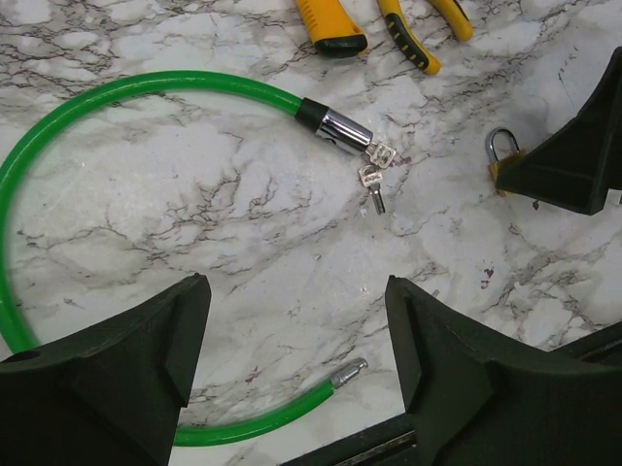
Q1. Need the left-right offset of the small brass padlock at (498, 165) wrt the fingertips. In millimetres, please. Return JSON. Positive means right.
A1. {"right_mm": 163}

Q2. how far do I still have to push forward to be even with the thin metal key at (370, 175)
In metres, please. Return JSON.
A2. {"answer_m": 0.152}

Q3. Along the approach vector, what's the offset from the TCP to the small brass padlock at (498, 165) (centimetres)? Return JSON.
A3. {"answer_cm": 17.2}

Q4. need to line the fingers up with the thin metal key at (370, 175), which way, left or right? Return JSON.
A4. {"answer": "right"}

